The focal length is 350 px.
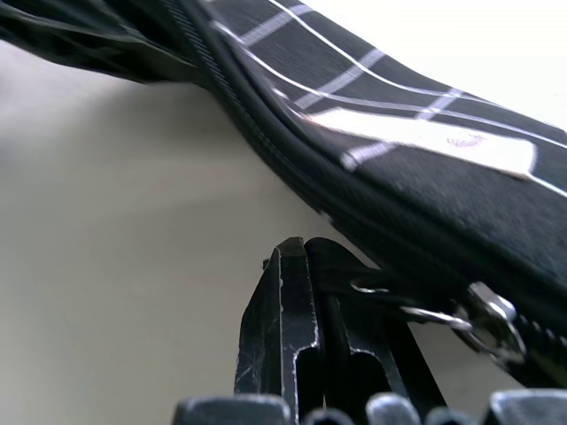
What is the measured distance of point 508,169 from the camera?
7.9 centimetres

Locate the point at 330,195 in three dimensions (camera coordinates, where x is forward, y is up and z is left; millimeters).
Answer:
(75, 4, -11)

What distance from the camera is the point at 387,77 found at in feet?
0.40

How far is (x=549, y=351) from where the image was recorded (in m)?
0.06

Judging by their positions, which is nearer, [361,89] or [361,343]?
[361,343]

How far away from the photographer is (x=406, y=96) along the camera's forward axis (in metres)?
0.11

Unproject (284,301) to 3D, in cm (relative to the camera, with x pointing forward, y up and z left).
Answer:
(6.4, -1.6, -0.1)

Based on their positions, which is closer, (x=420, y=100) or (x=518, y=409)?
(x=518, y=409)

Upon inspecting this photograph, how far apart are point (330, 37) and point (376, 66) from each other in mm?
20

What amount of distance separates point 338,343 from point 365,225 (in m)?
0.02

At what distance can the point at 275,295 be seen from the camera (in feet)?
0.22

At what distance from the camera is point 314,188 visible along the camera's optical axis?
7.7 cm

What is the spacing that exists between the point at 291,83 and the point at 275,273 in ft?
0.21

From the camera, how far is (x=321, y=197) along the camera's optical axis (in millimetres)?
77

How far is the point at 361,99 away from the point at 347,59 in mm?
25

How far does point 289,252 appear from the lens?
3.20 inches

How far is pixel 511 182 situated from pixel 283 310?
0.06 meters

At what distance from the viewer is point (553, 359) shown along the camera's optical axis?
64mm

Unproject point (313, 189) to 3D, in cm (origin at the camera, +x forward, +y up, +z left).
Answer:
(7.7, 0.5, -0.7)

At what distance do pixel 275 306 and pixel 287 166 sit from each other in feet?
0.10
